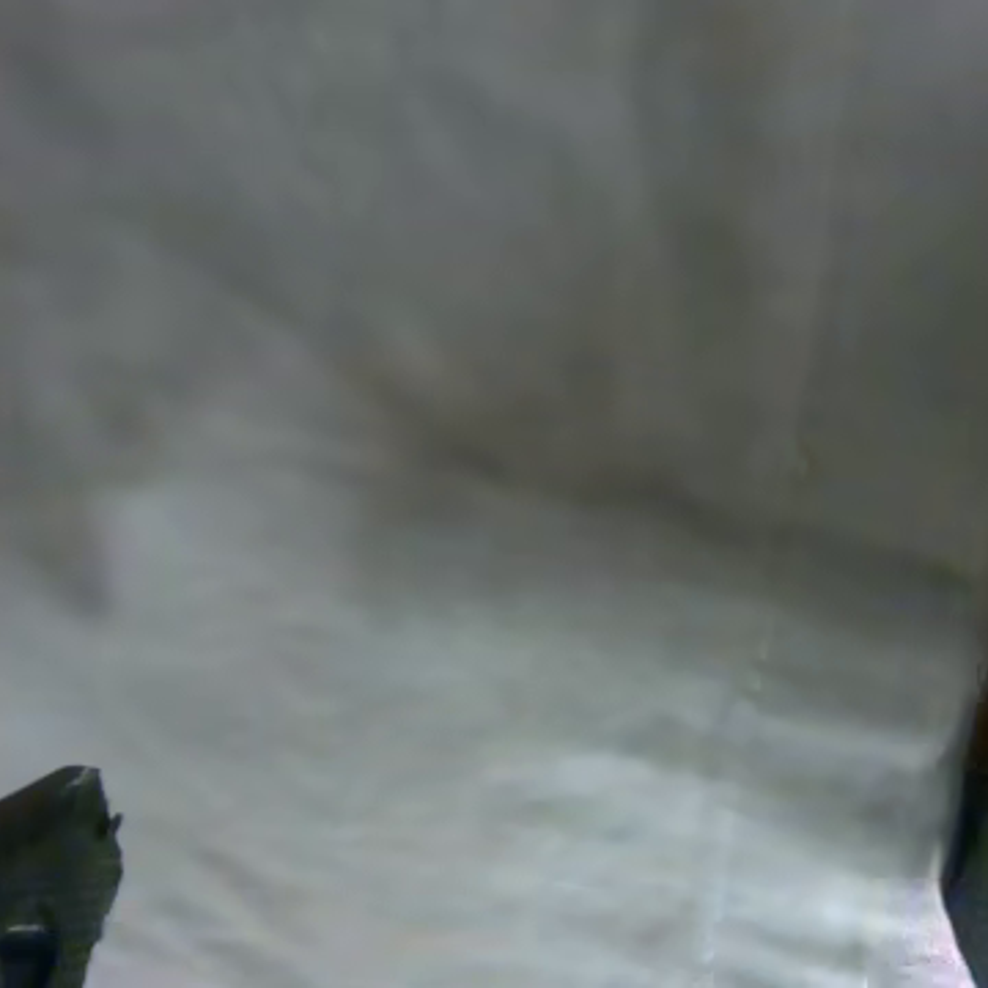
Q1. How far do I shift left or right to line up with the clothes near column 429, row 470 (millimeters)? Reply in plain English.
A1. The lateral move that lines the hand up with the clothes near column 429, row 470 is 12 mm to the left.

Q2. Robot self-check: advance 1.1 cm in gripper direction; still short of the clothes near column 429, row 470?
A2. Yes

